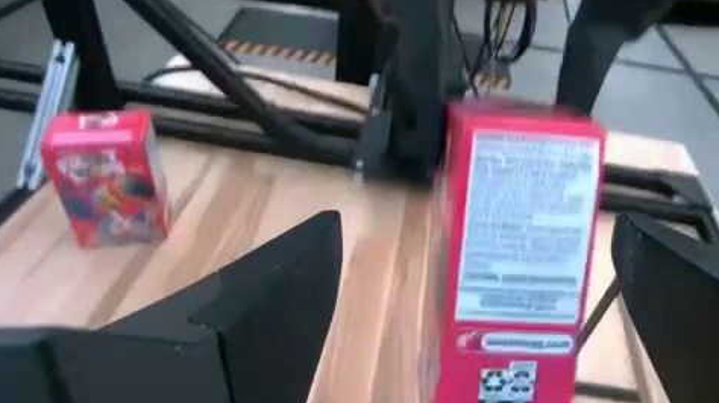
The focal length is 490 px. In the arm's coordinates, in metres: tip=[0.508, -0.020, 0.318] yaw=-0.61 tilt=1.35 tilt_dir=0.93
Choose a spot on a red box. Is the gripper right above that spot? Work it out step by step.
Red box: pixel (100, 155)
Where the gripper would land: (435, 385)
Gap right in the image: about -0.251 m
Gap up in the image: about 0.240 m
Image right, in the arm's axes = (cos(yaw), sin(yaw)) = (cos(-0.61), sin(-0.61)) = (0.820, -0.573)
Image up, in the arm's axes = (-sin(yaw), cos(yaw)) = (0.573, 0.820)
Move = gap right * image right + gap up * image up = -0.251 * (0.820, -0.573) + 0.240 * (0.573, 0.820) = (-0.068, 0.341) m
New position = tip + move = (0.508, -0.020) + (-0.068, 0.341) = (0.440, 0.321) m
Distance to move = sqrt((-0.068)^2 + 0.341^2) = 0.348 m
Lined up (within 0.02 m)? 0.348 >= 0.02, so no
